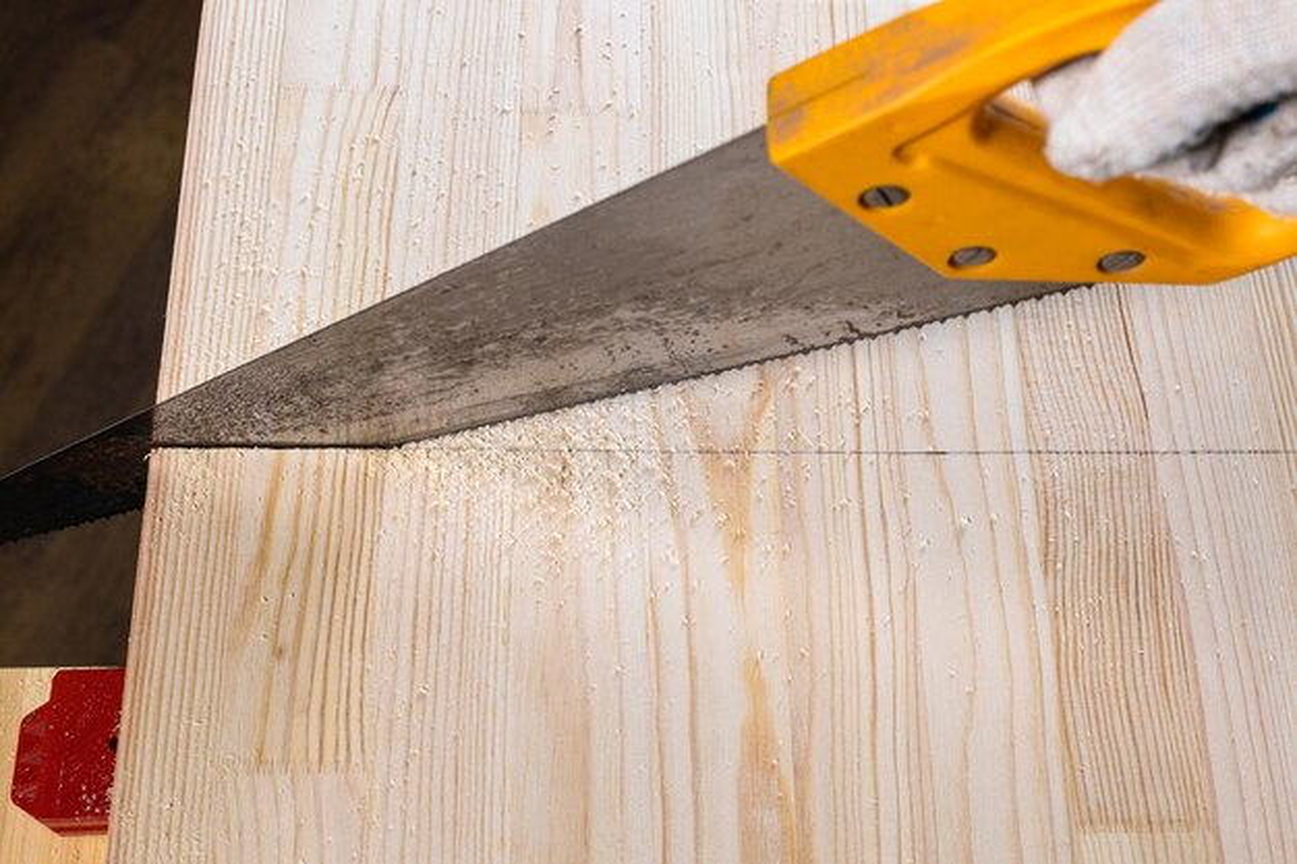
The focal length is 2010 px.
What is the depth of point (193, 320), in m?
0.81
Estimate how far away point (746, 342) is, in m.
0.79
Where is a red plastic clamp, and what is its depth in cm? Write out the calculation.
Location: (71, 753)
Opposite edges: (54, 829), (90, 670)
Span in the image = sqrt((90 - 54)**2 + (829 - 670)**2) = 163 px
Real span ~ 7.0 cm
Distance = focal length * real span / span in the image = 2010 * 7.0 / 163 = 86.3 cm
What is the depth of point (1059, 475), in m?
0.79
